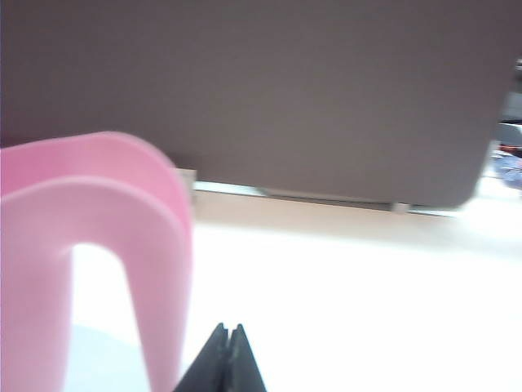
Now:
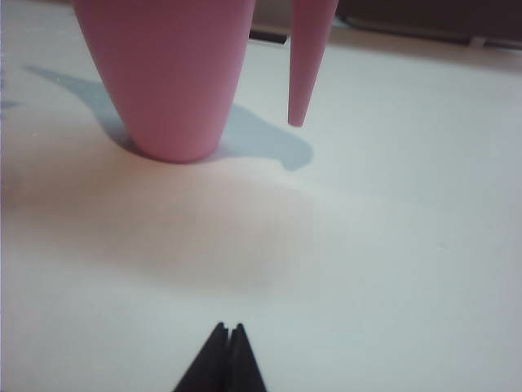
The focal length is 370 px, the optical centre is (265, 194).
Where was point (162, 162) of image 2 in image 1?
out of view
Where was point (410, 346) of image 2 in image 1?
out of view
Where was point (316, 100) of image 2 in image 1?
hidden
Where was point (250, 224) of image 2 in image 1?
out of view
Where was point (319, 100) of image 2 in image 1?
hidden
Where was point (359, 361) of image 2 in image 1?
out of view
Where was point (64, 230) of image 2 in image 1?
out of view
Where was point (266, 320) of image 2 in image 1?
out of view
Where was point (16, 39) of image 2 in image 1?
out of view
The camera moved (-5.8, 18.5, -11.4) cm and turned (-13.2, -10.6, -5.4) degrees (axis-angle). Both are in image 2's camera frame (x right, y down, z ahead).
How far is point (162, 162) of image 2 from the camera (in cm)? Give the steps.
In image 1: out of view, so can't triangulate
Depth: about 34.2 cm
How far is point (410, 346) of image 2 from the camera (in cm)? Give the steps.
In image 1: out of view, so can't triangulate
Depth: about 22.0 cm
